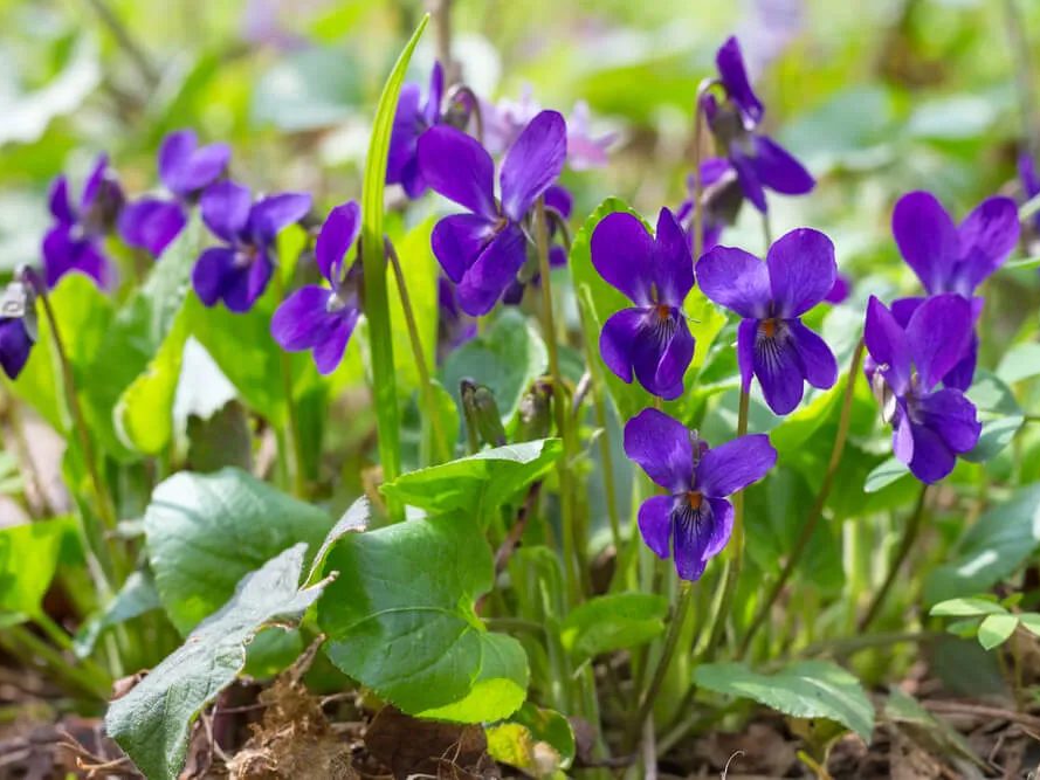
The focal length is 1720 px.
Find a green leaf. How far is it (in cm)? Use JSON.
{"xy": [379, 271], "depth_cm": 18.2}
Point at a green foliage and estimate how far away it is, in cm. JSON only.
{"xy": [421, 621], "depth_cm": 17.3}
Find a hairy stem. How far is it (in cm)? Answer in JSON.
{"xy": [815, 505], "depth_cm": 18.8}
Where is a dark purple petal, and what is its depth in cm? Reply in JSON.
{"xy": [532, 164], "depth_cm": 17.3}
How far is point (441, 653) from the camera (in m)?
0.172
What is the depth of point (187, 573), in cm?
19.2
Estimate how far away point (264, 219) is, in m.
0.200
